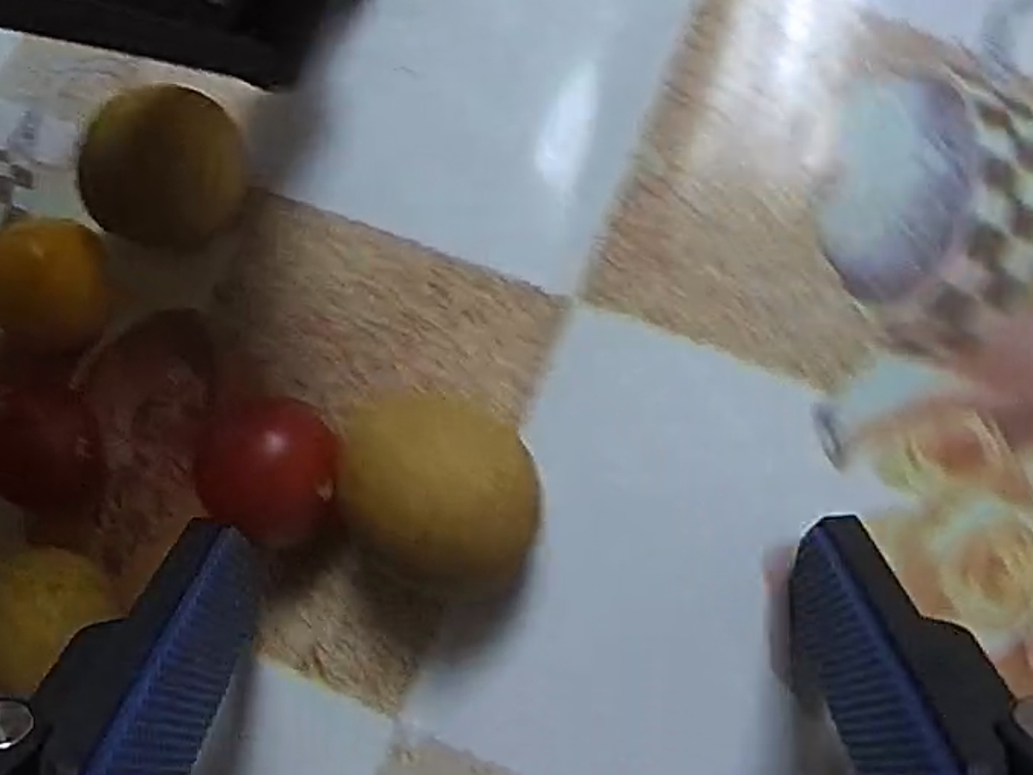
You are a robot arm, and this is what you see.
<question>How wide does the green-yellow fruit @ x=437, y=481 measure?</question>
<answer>2.6 centimetres</answer>
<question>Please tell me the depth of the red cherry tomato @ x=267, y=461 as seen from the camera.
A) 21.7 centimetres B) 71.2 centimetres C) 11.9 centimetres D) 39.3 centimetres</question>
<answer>C</answer>
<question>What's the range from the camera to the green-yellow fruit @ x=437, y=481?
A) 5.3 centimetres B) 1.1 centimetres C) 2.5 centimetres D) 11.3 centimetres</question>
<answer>D</answer>
